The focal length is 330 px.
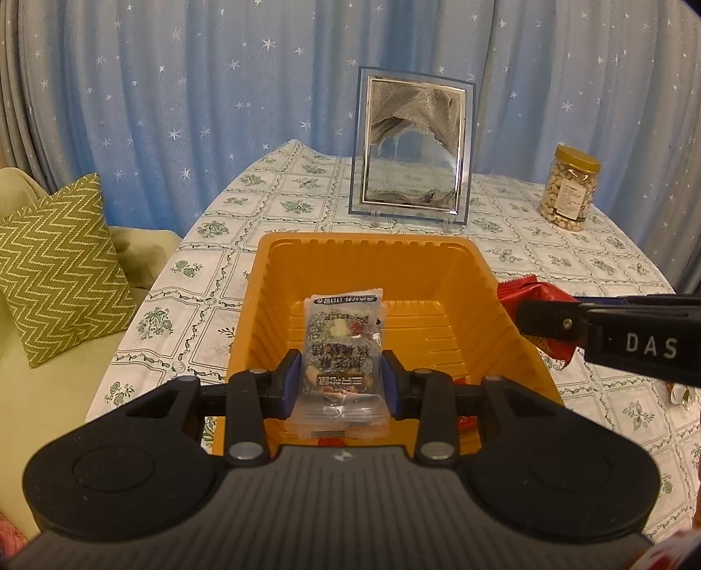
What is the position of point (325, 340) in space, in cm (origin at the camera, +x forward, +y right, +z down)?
(15.4, -0.8, 3.0)

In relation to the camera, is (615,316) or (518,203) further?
(518,203)

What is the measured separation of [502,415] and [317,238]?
255mm

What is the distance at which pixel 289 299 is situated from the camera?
31.7 centimetres

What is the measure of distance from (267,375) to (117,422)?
5.4 centimetres

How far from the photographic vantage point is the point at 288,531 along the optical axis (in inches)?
1.56

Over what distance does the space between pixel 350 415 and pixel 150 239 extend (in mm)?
815

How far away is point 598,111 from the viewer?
0.548 meters

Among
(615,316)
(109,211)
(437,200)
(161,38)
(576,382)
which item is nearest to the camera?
(615,316)

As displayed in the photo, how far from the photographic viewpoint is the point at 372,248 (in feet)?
1.021

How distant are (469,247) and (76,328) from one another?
0.842m

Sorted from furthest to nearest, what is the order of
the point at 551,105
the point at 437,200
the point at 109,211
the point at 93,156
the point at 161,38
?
the point at 109,211 → the point at 93,156 → the point at 551,105 → the point at 161,38 → the point at 437,200

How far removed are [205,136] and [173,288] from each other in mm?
563

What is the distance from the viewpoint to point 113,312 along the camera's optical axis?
2.140 ft

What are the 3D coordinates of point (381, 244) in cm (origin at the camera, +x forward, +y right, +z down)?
(31.0, 3.7, -3.1)

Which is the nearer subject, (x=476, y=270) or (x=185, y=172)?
(x=476, y=270)

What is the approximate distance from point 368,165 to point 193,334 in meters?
0.313

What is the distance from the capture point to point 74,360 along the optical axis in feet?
1.923

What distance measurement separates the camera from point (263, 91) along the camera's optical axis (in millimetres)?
649

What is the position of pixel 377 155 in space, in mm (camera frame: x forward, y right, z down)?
(432, 49, -169)

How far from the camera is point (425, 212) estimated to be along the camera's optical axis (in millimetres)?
449

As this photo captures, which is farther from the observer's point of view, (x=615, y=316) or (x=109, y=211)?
(x=109, y=211)

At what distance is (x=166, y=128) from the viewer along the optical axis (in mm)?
681
